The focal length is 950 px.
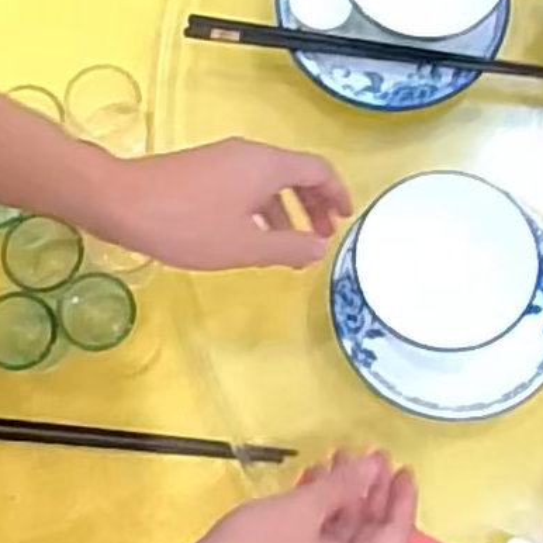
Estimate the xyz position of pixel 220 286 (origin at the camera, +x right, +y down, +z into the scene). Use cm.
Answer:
(-3.7, 1.1, 68.0)

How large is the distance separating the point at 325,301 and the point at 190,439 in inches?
5.35

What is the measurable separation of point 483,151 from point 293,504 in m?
0.312

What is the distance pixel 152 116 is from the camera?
711mm

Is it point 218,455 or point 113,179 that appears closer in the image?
point 113,179

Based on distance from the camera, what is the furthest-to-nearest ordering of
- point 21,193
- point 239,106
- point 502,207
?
point 239,106, point 502,207, point 21,193

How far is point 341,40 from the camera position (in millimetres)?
666

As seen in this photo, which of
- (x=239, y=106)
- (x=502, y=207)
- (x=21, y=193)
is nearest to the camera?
(x=21, y=193)

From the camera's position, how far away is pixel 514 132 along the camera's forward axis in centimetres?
70.2

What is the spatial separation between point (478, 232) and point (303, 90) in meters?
0.180

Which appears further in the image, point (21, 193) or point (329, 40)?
point (329, 40)

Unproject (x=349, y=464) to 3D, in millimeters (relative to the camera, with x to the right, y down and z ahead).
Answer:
(47, 117, 574)

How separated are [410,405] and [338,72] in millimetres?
237

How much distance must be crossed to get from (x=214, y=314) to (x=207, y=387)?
0.052m

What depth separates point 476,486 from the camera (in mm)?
659

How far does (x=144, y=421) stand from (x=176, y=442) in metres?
0.027

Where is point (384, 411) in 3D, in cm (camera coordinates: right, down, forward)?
(7.9, 9.8, 66.4)

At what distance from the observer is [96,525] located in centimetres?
66.2

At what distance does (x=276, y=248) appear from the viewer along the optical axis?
0.538 m

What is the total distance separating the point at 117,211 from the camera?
48.2cm

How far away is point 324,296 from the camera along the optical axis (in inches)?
26.35

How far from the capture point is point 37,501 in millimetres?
664

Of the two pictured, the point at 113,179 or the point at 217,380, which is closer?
the point at 113,179
